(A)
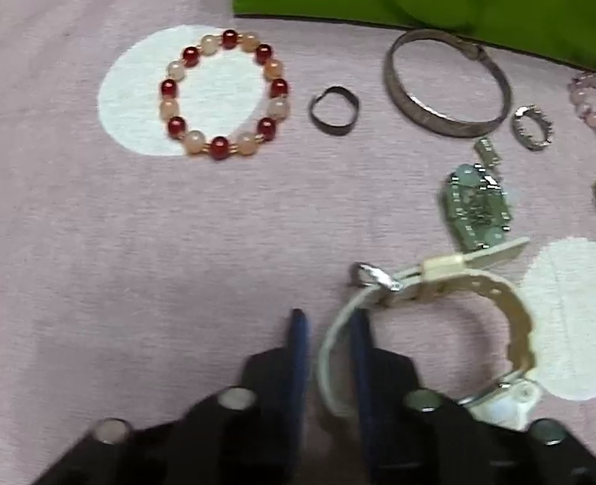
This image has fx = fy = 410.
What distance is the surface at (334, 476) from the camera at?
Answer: It's about 0.118 m away.
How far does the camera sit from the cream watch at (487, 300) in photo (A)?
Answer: It's 0.138 m away.
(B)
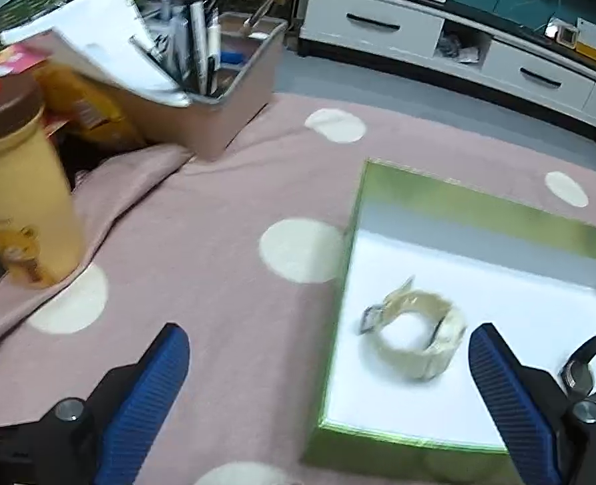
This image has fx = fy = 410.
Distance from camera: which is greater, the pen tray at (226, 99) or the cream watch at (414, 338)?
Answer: Probably the pen tray.
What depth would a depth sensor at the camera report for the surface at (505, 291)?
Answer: I'd say 0.319 m.
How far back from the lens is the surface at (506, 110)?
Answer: The depth is 1.727 m.
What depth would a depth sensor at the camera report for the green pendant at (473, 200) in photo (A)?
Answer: Maybe 0.138 m.
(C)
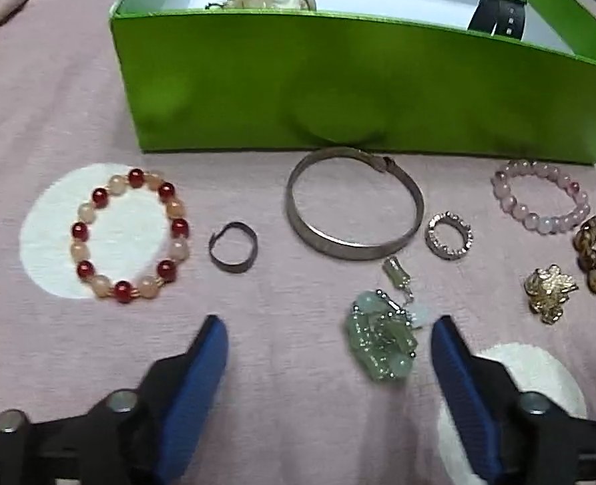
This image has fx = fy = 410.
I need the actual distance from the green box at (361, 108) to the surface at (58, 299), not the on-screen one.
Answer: roughly 0.152 m
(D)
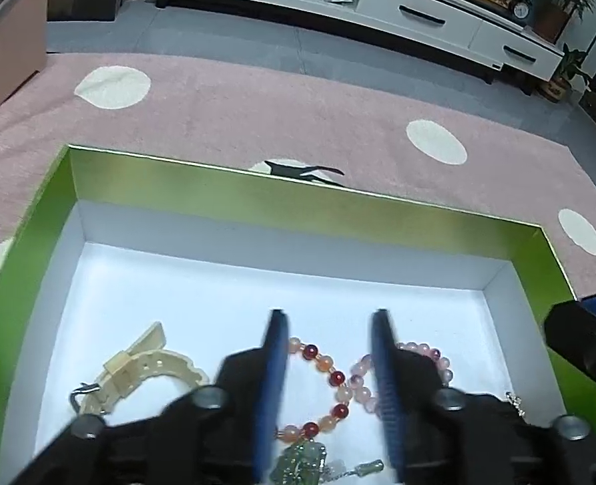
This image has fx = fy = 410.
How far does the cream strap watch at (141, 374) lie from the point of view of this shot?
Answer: The camera is 0.178 m from the cream strap watch at (141, 374).
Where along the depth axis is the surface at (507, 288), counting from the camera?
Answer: I'd say 0.251 m.
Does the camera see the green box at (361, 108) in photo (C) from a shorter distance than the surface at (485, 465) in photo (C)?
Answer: No.
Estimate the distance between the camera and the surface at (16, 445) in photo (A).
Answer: That's 0.111 m.
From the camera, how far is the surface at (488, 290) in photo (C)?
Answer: Its depth is about 0.162 m.
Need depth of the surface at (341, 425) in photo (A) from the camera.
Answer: Somewhere near 0.123 m.
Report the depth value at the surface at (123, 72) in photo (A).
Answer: Estimated at 0.157 m.
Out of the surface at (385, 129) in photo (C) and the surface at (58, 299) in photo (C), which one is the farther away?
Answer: Farther: the surface at (385, 129) in photo (C)
